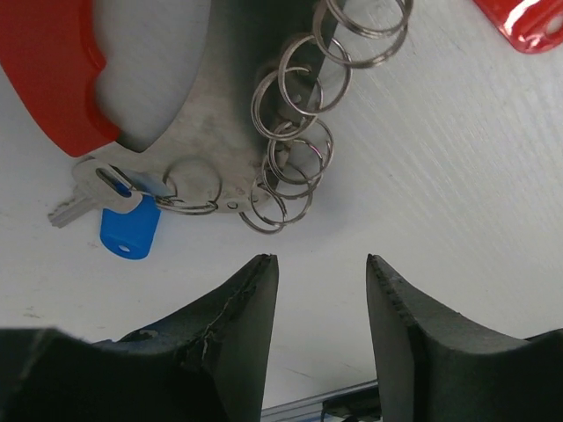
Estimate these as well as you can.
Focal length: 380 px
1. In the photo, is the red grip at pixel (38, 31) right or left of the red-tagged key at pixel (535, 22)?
left
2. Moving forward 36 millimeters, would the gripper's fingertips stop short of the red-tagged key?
no
